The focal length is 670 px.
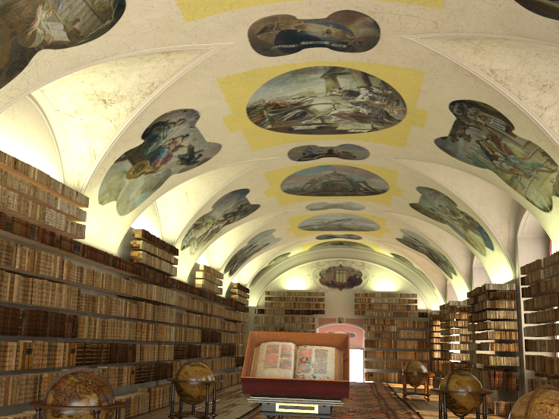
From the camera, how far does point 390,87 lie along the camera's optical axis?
14757 millimetres

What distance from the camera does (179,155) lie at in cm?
1708

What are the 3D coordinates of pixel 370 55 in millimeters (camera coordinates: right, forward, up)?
(1772, 13330, 3016)

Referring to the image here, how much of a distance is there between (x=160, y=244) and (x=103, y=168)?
5.61 m

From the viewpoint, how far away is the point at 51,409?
27.5ft

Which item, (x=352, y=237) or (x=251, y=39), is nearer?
(x=251, y=39)

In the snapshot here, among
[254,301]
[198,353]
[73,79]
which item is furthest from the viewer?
[254,301]

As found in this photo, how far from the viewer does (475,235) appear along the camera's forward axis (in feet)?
75.6

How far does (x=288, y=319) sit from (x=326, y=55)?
86.1 feet

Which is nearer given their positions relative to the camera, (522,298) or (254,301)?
(522,298)

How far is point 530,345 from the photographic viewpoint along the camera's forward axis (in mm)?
15730

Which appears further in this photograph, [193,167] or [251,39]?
[193,167]

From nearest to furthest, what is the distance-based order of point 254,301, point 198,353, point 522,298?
point 522,298, point 198,353, point 254,301

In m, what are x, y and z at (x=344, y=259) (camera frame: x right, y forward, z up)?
(3.73, 39.22, -2.92)

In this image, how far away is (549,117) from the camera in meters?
13.1

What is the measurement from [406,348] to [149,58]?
2910cm

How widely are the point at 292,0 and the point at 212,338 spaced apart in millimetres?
18428

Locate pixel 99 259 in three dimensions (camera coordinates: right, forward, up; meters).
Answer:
(-4.06, 15.01, -1.13)

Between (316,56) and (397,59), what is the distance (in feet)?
5.21

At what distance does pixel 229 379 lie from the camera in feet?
94.5

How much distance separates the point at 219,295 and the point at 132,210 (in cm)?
1462

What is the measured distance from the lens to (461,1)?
10640 millimetres

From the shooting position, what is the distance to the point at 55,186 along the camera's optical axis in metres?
12.7
